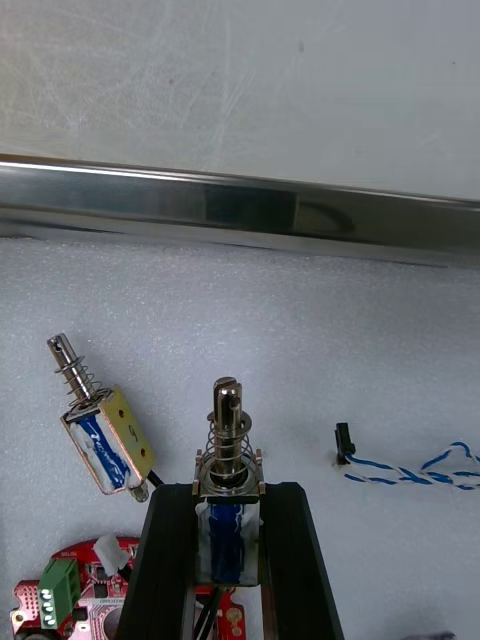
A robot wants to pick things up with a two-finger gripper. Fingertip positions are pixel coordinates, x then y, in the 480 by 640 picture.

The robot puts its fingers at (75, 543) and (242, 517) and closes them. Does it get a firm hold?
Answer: No

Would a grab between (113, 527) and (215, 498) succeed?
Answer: No

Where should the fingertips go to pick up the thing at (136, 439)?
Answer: [[56, 434], [159, 392]]

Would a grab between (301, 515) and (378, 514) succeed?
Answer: No

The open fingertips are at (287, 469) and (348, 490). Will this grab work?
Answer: No

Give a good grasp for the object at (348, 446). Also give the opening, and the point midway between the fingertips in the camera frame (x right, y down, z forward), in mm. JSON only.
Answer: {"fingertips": [[300, 444], [380, 440]], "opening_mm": 27, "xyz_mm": [37, 44, 131]}

